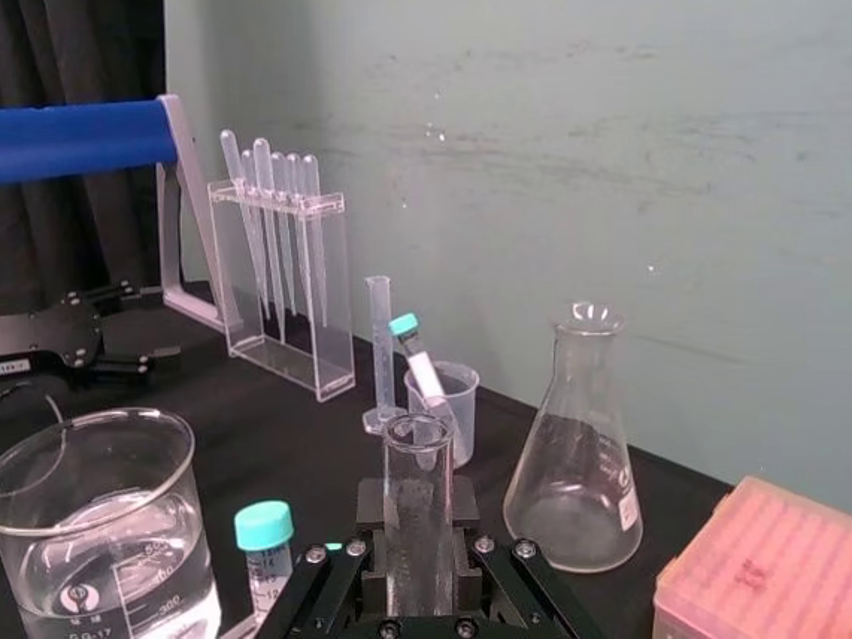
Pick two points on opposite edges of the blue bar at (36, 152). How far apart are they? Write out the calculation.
Actual span ~ 7.1 cm
Opposite edges: (34, 110), (38, 180)
Span in the image = sqrt((38 - 34)**2 + (180 - 110)**2) = 70 px
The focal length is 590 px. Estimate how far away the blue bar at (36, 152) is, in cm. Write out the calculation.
Distance from the camera = focal length * actual span / span in the image = 590 * 7.1 / 70 = 59.8 cm
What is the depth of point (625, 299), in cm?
72.5
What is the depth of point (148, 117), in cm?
67.2
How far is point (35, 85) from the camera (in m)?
1.017
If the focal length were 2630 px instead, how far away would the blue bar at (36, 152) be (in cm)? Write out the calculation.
Distance from the camera = focal length * actual span / span in the image = 2630 * 7.1 / 70 = 266.8 cm
